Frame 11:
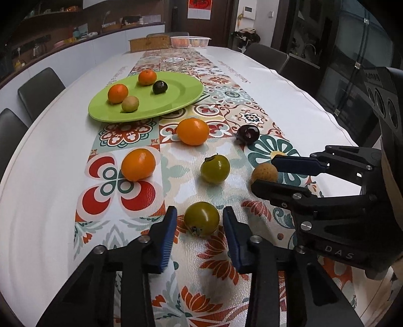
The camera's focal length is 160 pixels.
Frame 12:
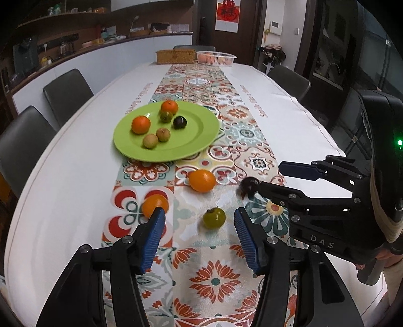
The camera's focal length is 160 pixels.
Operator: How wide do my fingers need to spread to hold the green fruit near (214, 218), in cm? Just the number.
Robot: 2.8
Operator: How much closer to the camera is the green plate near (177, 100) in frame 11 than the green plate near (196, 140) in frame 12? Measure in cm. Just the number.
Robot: 4.2
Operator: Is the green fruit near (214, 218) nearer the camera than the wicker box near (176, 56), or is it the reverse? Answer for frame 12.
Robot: green fruit
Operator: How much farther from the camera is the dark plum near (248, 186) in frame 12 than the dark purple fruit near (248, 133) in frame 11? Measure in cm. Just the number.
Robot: 3.2
